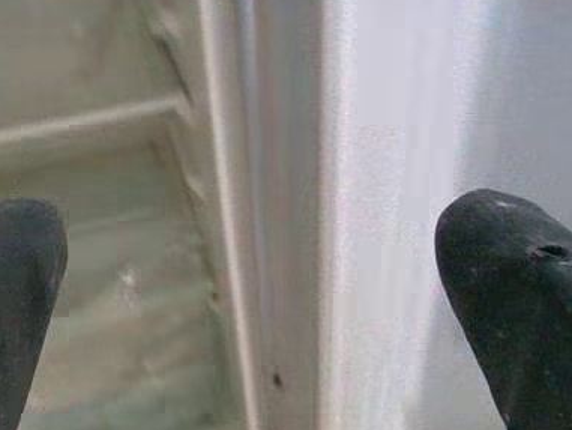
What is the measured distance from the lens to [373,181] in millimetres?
237

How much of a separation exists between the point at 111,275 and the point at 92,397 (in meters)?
0.124

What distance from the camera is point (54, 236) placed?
0.092 metres

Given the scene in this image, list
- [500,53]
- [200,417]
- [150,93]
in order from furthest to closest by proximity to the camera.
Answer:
1. [200,417]
2. [150,93]
3. [500,53]

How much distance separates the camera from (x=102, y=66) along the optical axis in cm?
45.8

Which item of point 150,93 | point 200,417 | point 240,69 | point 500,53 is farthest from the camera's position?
point 200,417

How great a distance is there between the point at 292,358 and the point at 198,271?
16.4cm

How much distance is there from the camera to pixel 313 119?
9.79 inches

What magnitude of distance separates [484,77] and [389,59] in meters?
0.029

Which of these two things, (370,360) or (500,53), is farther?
(370,360)

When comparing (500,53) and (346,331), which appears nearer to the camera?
(500,53)

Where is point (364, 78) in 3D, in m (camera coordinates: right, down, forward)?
(0.026, -0.046, 0.210)

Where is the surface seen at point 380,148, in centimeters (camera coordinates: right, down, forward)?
(3.4, -2.4, 22.5)

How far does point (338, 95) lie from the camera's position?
0.216 m

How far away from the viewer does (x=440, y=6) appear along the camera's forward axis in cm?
17.6

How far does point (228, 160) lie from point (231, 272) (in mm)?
87

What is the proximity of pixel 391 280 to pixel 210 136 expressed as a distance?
0.118 meters

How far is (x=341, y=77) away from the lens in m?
0.210

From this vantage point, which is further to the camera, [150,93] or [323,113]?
[150,93]

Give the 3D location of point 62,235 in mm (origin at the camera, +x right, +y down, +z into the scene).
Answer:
(-37, 3, 97)

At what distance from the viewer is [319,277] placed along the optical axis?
0.303 metres

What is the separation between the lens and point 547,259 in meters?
0.078

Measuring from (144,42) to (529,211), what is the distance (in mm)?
443
